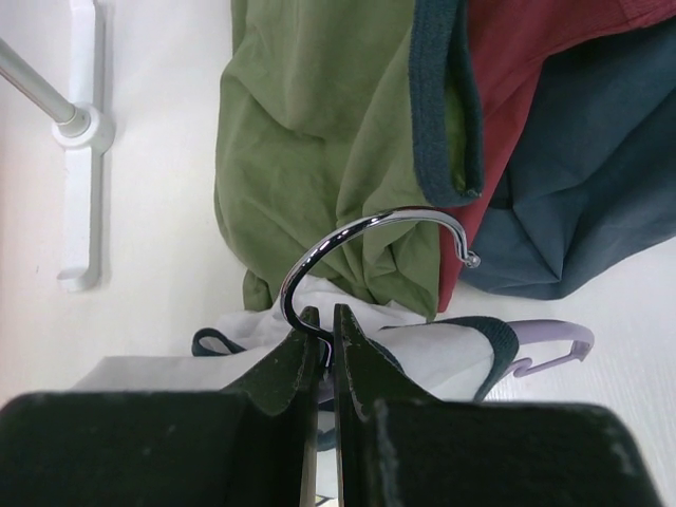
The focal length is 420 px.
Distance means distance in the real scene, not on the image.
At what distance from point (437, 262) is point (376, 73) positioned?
163mm

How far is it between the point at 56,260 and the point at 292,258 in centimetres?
26.5

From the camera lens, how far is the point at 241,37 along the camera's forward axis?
398mm

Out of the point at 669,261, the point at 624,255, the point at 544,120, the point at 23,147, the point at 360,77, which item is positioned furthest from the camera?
the point at 23,147

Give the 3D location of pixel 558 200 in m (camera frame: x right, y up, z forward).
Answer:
(0.171, 0.044, 0.320)

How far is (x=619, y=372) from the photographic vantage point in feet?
1.19

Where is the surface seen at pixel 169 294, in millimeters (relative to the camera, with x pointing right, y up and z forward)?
(-171, -38, 418)

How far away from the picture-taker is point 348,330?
116mm

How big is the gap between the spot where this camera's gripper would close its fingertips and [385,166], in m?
0.14

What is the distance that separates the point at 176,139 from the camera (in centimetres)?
46.6

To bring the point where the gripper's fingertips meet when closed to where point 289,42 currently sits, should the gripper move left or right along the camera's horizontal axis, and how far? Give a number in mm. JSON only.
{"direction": "left", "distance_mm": 31}

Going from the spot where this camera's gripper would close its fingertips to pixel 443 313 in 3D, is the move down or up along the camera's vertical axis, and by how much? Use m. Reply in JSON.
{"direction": "down", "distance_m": 0.032}

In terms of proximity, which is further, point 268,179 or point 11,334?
point 11,334

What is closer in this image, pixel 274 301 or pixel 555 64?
pixel 555 64

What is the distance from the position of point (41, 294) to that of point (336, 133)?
0.35 metres

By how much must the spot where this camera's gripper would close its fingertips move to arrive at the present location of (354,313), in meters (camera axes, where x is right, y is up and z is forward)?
(0.017, -0.026, 0.194)

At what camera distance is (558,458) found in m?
0.03

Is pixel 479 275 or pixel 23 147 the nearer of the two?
pixel 479 275

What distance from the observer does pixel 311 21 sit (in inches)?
8.46

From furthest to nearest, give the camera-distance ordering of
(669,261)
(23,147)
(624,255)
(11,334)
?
(23,147)
(11,334)
(669,261)
(624,255)

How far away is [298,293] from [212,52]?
0.33 metres

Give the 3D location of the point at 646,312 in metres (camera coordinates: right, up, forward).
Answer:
(0.282, -0.050, 0.374)

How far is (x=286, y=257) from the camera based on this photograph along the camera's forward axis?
38.1 cm

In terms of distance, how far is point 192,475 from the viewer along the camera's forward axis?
0.03 m

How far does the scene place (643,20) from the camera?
0.17 m

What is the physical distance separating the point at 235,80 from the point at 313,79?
0.542ft

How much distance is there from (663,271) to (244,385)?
1.450 ft
